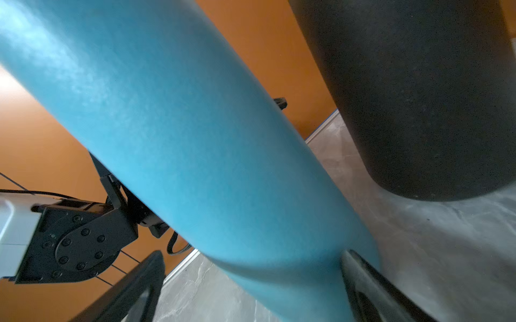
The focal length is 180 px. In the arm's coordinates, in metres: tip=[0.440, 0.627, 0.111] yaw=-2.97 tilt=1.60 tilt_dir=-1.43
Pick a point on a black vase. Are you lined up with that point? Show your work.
Black vase: pixel (416, 63)
Spot straight below the gripper: (253, 260)
Error right in the picture: about 0.121 m
Error up in the picture: about 0.038 m
Picture right, in the arm's axes = (cos(yaw), sin(yaw)) = (cos(-2.97), sin(-2.97)) = (-0.985, -0.171)
Picture up, in the arm's axes = (-sin(yaw), cos(yaw)) = (0.171, -0.985)
Move = error right * picture right + error up * picture up = 0.121 * (-0.985, -0.171) + 0.038 * (0.171, -0.985) = (-0.113, -0.058) m
Goal = tip + move = (0.440, 0.627) + (-0.113, -0.058) = (0.327, 0.569) m
Distance to move = sqrt((-0.113)^2 + (-0.058)^2) = 0.127 m
Lined up (within 0.02 m)? 0.127 >= 0.02, so no
